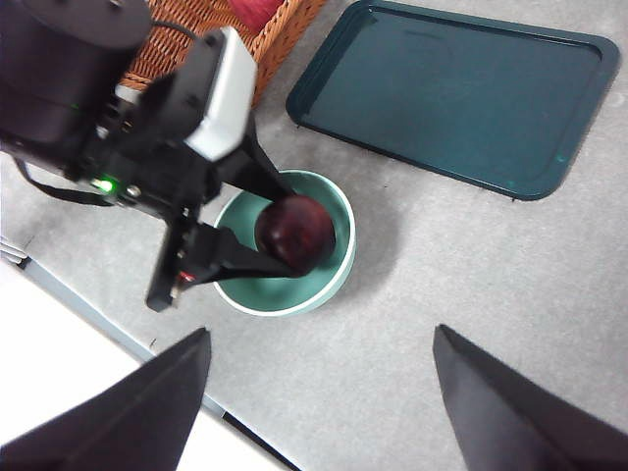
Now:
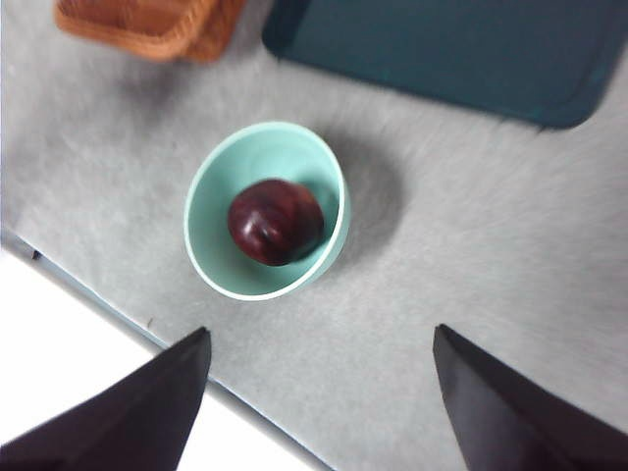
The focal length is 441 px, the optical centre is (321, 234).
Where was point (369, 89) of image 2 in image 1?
[373, 155]
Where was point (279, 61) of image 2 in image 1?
[298, 125]
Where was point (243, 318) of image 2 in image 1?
[245, 341]
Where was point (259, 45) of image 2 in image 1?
[282, 111]
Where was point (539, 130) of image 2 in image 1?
[512, 199]
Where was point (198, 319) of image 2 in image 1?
hidden
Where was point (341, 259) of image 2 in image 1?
[341, 292]
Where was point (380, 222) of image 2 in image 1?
[376, 263]
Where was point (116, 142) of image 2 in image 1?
hidden
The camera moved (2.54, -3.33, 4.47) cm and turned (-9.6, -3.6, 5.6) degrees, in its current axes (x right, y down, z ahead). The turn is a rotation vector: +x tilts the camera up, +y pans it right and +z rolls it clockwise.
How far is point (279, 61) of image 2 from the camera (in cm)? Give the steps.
Same point in image 1: (298, 125)
Lens distortion: small
With the camera's turn undone = (298, 125) rotated by (9.6, 3.6, -5.6) degrees = (310, 44)
Disparity in x = 310 − 279 = 31 px
Pixels from centre = 310 − 321 = -11 px
Depth = (focal length × move right − pixels from centre × move ahead) ÷ disparity = (441 × 2.54 − (-11) × 4.47) ÷ 31 = (1120.14 − (-49.17)) ÷ 31 = 1169.31 ÷ 31 = 37.7 cm
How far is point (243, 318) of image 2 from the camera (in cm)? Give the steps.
Same point in image 1: (245, 341)
Lens distortion: small
With the camera's turn undone = (245, 341) rotated by (9.6, 3.6, -5.6) degrees = (282, 270)
Disparity in y = 270 − 318 = -48 px
Pixels from centre = 270 − 234 = 36 px
Depth = (focal length × move down − pixels from centre × move ahead) ÷ disparity = (441 × (-3.33) − 36 × 4.47) ÷ (-48) = (-1468.53 − 160.92) ÷ (-48) = -1629.45 ÷ (-48) = 33.9 cm
